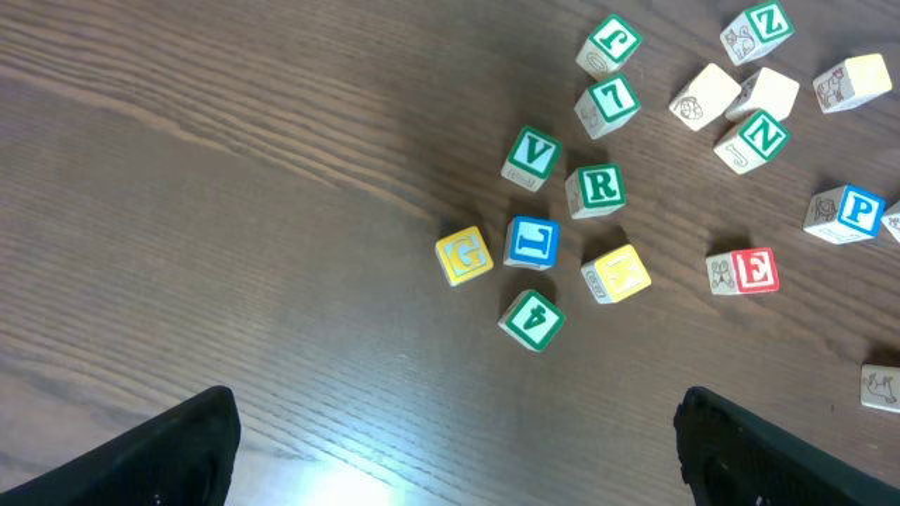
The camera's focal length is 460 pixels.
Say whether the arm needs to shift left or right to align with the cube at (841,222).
Right, judging by the image.
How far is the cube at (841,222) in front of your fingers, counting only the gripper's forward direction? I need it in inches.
The cube at (841,222) is 8.8 in ahead.
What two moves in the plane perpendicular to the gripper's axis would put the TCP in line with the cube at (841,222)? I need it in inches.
It's 10.7 in to the right and 1.9 in down in the gripper's frame.
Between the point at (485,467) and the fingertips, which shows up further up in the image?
The fingertips are further up in the image.
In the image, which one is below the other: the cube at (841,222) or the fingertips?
In the image, the fingertips are below the cube at (841,222).
